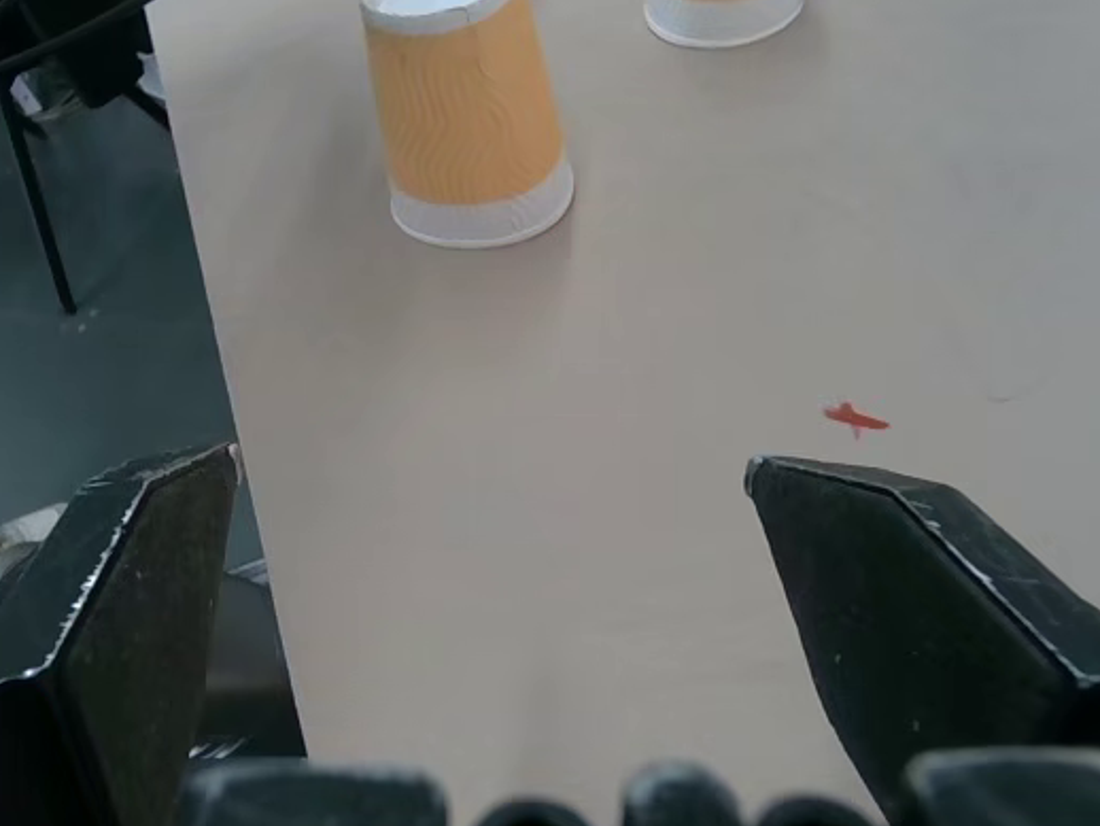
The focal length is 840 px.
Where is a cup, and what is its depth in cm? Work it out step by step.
Pixel: (478, 173)
Opposite edges: (378, 108), (548, 83)
Apparent size = √((548 - 378)² + (108 - 83)²) = 172 px
True size ≈ 5.9 cm
Distance = focal length · true size / apparent size = 840 · 5.9 / 172 = 28.8 cm
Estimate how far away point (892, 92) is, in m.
0.329
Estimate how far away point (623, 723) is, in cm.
19.7
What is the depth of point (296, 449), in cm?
26.9
